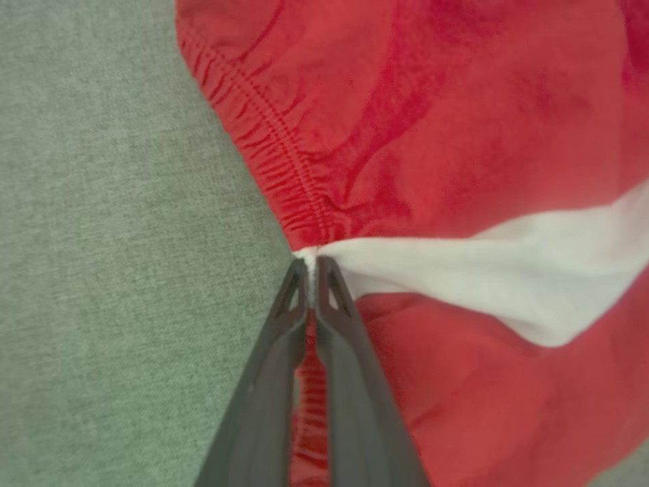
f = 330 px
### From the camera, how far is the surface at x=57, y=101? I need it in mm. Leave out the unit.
105

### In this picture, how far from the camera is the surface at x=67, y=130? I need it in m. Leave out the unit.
0.104

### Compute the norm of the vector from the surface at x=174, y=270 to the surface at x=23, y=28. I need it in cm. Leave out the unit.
9.9

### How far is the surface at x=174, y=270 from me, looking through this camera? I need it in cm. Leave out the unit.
10.4

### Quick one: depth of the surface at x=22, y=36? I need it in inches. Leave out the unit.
4.2

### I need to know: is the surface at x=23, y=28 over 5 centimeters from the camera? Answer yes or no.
Yes

